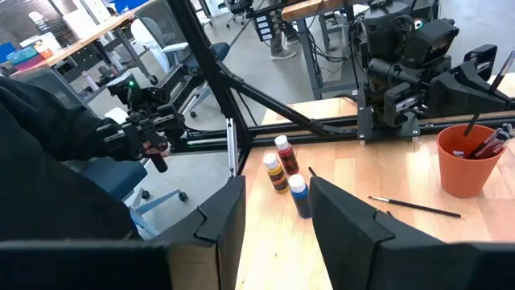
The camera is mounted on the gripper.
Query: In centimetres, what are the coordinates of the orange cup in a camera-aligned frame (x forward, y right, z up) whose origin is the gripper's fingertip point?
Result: (28.8, 30.8, -2.7)
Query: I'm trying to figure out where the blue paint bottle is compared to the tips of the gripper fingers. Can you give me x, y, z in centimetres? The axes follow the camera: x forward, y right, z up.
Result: (35.9, 6.7, -6.5)
